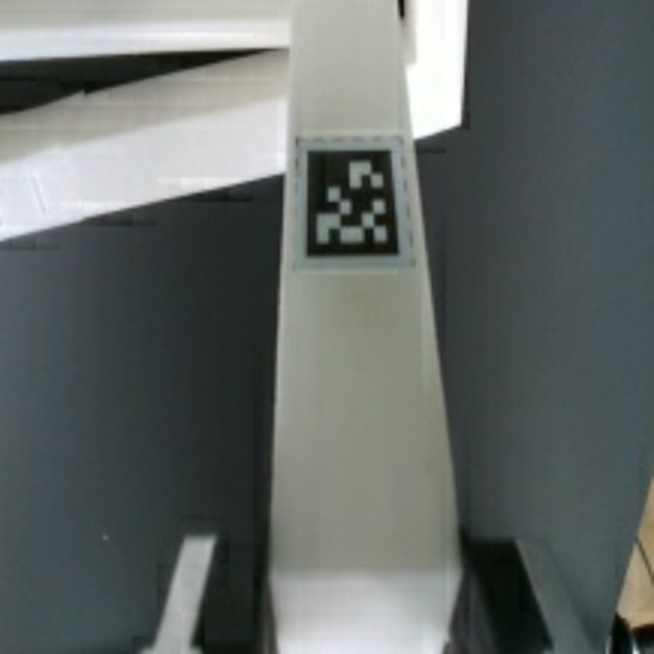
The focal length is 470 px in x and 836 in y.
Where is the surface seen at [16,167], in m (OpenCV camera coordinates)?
(-0.133, -0.039, 0.205)

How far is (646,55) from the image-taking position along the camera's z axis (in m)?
0.238

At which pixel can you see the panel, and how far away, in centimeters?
(155, 152), 20.7 centimeters

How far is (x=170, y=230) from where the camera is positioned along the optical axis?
0.257m

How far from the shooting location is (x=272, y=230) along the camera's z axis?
261 mm

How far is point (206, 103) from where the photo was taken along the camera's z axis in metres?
0.206

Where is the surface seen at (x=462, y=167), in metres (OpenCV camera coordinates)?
(0.072, -0.048, 0.254)

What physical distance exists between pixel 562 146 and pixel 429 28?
4.01 inches

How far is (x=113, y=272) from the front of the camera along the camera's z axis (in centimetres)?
26.4

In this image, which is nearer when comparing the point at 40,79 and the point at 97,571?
the point at 40,79

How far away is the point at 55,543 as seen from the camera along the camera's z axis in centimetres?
34.5

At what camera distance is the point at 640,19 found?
231 mm

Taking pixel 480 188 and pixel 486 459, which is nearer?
pixel 480 188

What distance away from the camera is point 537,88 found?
24.0 cm

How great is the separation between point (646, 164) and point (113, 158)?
0.899 ft

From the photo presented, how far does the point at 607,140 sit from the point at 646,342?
10.2 cm

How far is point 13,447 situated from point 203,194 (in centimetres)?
16.9

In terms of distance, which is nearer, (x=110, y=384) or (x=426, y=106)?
(x=426, y=106)
